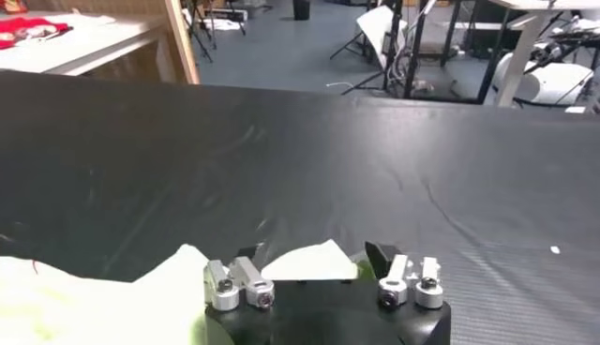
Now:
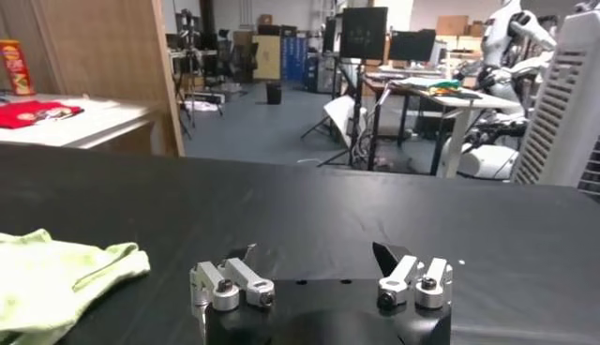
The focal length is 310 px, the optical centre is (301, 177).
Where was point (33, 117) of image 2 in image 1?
[12, 37]
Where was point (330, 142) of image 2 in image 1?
[363, 63]
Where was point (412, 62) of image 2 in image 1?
out of view
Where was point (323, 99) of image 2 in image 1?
[357, 12]
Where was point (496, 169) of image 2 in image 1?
[562, 93]
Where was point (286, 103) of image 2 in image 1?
[315, 18]
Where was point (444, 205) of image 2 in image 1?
[521, 152]
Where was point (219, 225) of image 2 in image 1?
[203, 180]
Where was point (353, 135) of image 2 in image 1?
[390, 54]
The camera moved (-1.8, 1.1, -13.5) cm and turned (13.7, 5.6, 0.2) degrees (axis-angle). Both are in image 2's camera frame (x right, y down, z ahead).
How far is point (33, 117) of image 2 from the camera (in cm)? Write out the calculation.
In image 1: (12, 37)
Lens distortion: small
With the camera's turn undone = (12, 37) rotated by (-13.7, -5.6, -0.2) degrees = (-24, 111)
Parallax in x = -24 - 33 = -57 px
Pixels from centre = -24 - 301 = -325 px
Depth = (focal length * move right - pixels from centre * move ahead) / parallax = (310 * (-1.8) - (-325) * (-13.5)) / (-57) = (-558 - 4387.5) / (-57) = -4945.5 / (-57) = 86.8 cm
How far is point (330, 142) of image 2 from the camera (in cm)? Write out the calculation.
In image 1: (363, 63)
Lens distortion: small
With the camera's turn undone = (363, 63) rotated by (-13.7, -5.6, -0.2) degrees = (329, 143)
Parallax in x = 329 - 330 = -1 px, too small to triangulate
Estimated depth: about 339.0 cm
